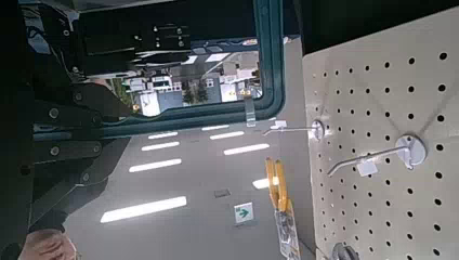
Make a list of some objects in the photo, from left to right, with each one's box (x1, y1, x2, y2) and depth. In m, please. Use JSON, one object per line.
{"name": "ceiling light", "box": [101, 196, 187, 223], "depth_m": 3.356}
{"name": "metal pegboard hook", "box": [263, 120, 325, 141], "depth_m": 0.419}
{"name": "white pegboard", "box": [303, 8, 459, 260], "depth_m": 0.300}
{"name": "metal pegboard hook", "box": [327, 134, 427, 177], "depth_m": 0.252}

